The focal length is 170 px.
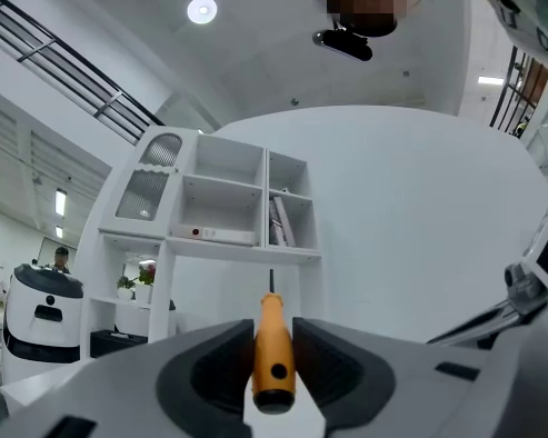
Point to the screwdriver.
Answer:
(274,355)

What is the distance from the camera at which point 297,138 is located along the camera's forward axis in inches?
63.96

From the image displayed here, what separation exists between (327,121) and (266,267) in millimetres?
1519

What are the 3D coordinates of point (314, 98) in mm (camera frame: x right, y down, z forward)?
(1083, -3345, 4136)

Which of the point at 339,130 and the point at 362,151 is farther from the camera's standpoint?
the point at 339,130

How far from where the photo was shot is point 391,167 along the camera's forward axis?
1070 millimetres

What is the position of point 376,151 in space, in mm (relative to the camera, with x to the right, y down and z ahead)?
(796, -546, 1181)

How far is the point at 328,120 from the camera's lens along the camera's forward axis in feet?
5.15

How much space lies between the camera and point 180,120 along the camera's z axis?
11.603 feet

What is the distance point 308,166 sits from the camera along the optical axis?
3.443 ft

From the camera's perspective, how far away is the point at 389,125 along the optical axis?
4.067ft

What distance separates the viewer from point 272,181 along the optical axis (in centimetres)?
119.2

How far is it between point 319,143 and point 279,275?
1.19m

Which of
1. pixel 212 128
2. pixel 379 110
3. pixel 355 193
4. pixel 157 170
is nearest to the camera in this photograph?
pixel 157 170

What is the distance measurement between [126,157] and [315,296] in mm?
2445

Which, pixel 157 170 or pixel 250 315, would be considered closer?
pixel 157 170

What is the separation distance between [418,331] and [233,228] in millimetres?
1149

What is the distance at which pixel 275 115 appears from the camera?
2.06 meters
